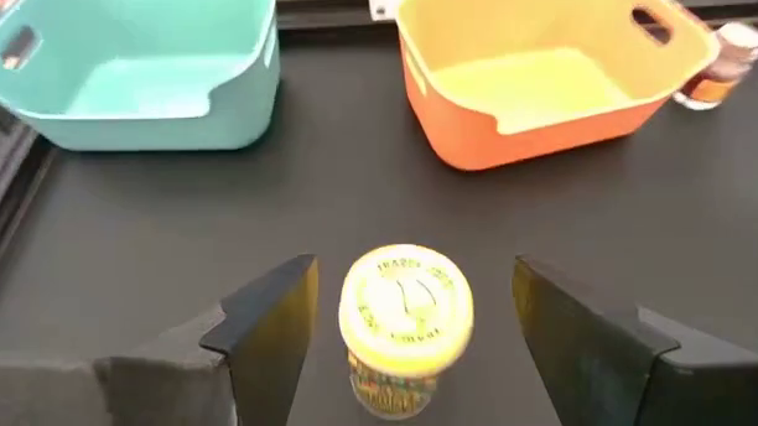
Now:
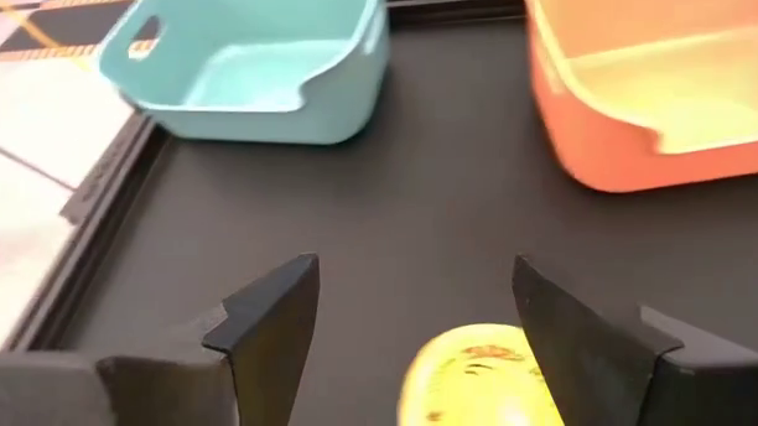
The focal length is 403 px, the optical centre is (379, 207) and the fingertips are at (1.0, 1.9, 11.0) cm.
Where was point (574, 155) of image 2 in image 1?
[442, 142]
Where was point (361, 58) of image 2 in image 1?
[261, 69]
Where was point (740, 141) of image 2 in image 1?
[550, 123]
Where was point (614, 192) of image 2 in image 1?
[475, 170]
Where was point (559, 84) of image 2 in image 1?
[427, 87]
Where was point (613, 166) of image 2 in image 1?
[472, 148]
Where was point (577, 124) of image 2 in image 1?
[443, 117]
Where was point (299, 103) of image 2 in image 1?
[207, 108]
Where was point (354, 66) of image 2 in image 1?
[256, 76]
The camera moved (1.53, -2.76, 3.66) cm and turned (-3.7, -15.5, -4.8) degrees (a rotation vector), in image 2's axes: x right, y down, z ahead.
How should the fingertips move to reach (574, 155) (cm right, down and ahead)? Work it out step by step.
Match in image 1: (442, 142)
Lens distortion: small
Corrected for the turn = (442, 142) rotated by (3.7, 15.5, 4.8) degrees = (570, 119)
Parallax in y = 119 - 155 = -36 px
Pixels from centre = 119 - 207 = -88 px
Depth = (focal length * move down - pixels from centre * move ahead) / parallax = (403 * (-2.76) - (-88) * 3.66) / (-36) = (-1112.28 - (-322.08)) / (-36) = -790.2 / (-36) = 22.0 cm
Right of the camera = (x - centre x) * depth / focal length = (574 - 379) * 22.0 / 403 = 10.6 cm
Down from the camera = (y - centre y) * depth / focal length = (155 - 207) * 22.0 / 403 = -2.8 cm
From the fingertips = (right, down, depth) - fingertips = (10.6, -2.8, 22.0) - (1.0, 1.9, 11.0) = (9.6, -4.7, 11.0) cm
Between the fingers? no
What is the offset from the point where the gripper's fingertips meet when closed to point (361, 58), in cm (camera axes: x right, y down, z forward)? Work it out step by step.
Match in image 1: (261, 69)
Lens distortion: small
Corrected for the turn = (261, 69) rotated by (3.7, 15.5, 4.8) degrees = (384, 40)
Parallax in x = 384 - 361 = 23 px
Pixels from centre = 384 - 379 = 5 px
Depth = (focal length * move right - pixels from centre * move ahead) / parallax = (403 * 1.53 - 5 * 3.66) / 23 = (616.59 - 18.3) / 23 = 598.29 / 23 = 26.0 cm
Right of the camera = (x - centre x) * depth / focal length = (361 - 379) * 26.0 / 403 = -1.2 cm
Down from the camera = (y - centre y) * depth / focal length = (58 - 207) * 26.0 / 403 = -9.6 cm
From the fingertips = (right, down, depth) - fingertips = (-1.2, -9.6, 26.0) - (1.0, 1.9, 11.0) = (-2.2, -11.5, 15.0) cm
Between the fingers? no
